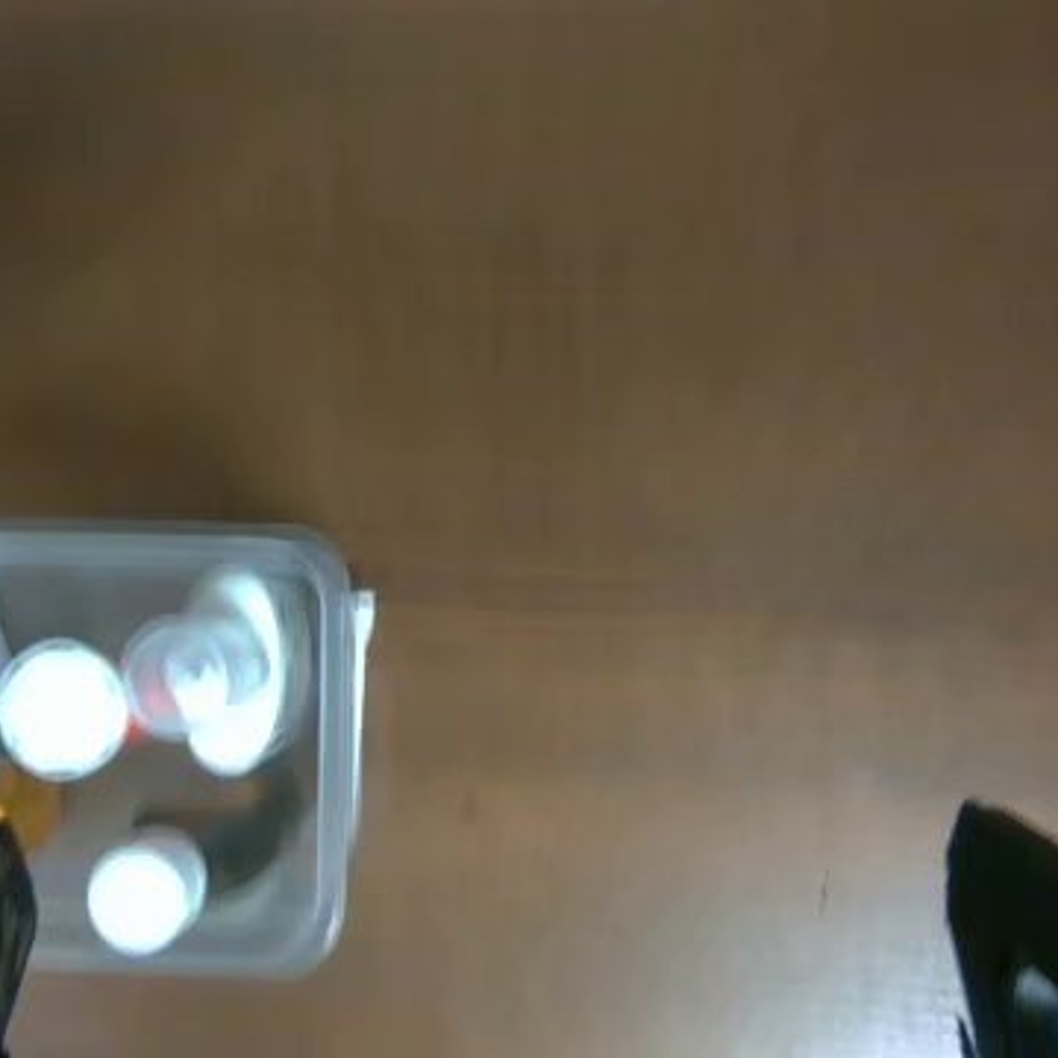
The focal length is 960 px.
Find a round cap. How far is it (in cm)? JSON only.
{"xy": [63, 715], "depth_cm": 25.0}
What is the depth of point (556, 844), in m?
0.38
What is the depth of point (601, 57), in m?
0.40
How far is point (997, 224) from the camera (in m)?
0.38
